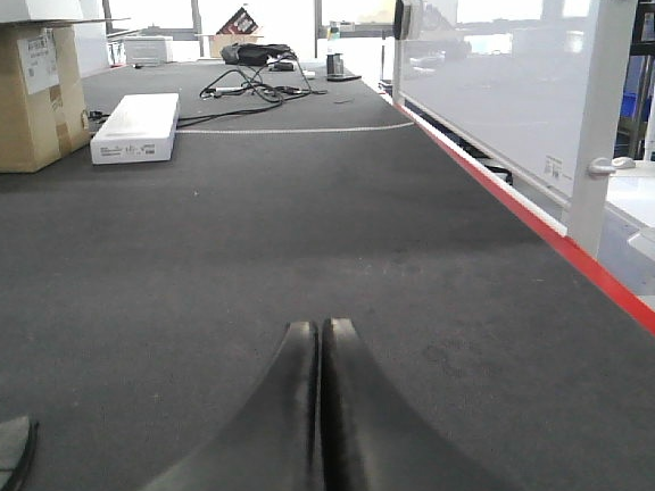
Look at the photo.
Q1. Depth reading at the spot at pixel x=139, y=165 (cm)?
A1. 102.6 centimetres

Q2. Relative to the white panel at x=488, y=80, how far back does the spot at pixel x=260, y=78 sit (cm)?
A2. 127.5 centimetres

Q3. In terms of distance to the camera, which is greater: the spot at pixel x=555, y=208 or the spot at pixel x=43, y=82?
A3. The spot at pixel x=43, y=82

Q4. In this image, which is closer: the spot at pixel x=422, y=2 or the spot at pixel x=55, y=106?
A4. The spot at pixel x=55, y=106

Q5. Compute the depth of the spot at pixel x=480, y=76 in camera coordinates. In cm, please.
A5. 105.0 centimetres

